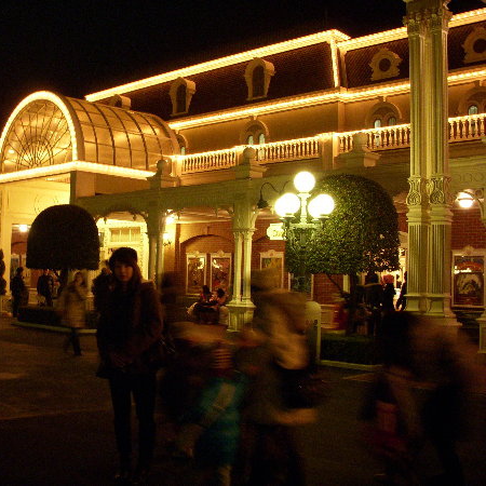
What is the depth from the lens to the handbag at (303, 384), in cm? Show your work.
Edges: (279, 386), (325, 386)
True size across the line of sight ≈ 29.9 cm
Size in the image = 325 − 279 = 46 px
Focal length ≈ 710 px
Depth = focal length × true size ÷ size in the image = 710 × 29.9 ÷ 46 = 461.5 cm
